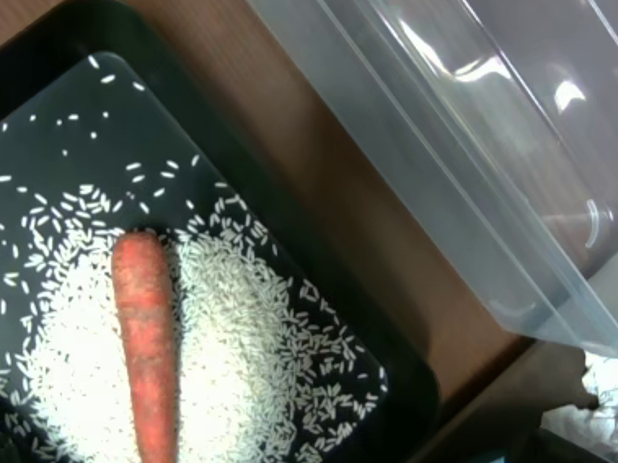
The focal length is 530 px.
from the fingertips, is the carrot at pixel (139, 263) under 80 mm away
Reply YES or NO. NO
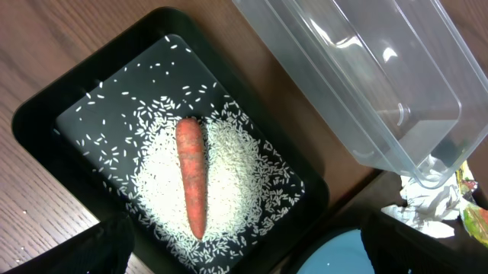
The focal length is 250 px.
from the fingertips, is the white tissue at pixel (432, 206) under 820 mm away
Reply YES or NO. YES
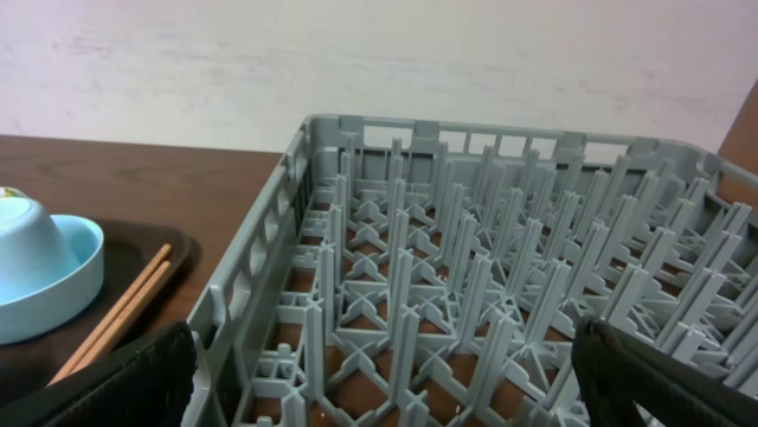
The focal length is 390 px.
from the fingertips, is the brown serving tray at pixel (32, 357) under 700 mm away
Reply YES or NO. YES
